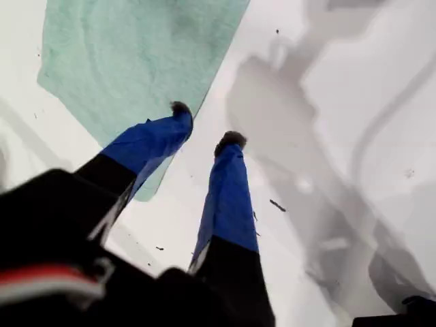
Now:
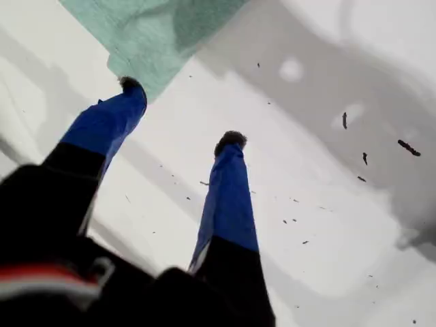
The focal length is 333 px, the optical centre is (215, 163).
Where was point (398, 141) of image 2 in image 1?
[270, 201]
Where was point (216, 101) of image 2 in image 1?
[163, 177]
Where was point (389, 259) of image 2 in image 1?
[287, 307]
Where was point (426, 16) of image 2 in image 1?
[264, 121]
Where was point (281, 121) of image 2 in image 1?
[201, 190]
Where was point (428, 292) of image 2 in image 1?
out of view
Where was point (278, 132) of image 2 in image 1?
[201, 198]
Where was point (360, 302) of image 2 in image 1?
out of view
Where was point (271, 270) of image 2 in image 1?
out of view
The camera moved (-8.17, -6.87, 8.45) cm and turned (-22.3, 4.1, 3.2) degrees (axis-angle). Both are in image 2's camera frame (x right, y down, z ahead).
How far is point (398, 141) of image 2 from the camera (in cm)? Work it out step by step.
Match in image 1: (270, 201)
Lens distortion: small
With the camera's turn undone = (270, 201) rotated by (22.3, -4.1, -3.2) degrees = (245, 67)
Parallax in x = 245 - 398 = -153 px
Pixels from centre = 245 - 215 = 30 px
Depth = (focal length * move right - pixels from centre * move ahead) / parallax = (333 * (-8.17) - 30 * 8.45) / (-153) = (-2720.61 - 253.5) / (-153) = -2974.11 / (-153) = 19.4 cm
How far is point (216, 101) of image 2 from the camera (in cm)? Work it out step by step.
Match in image 1: (163, 177)
Lens distortion: small
With the camera's turn undone = (163, 177) rotated by (22.3, -4.1, -3.2) degrees = (131, 46)
Parallax in x = 131 - 216 = -85 px
Pixels from centre = 131 - 215 = -84 px
Depth = (focal length * move right - pixels from centre * move ahead) / parallax = (333 * (-8.17) - (-84) * 8.45) / (-85) = (-2720.61 - (-709.8)) / (-85) = -2010.81 / (-85) = 23.7 cm
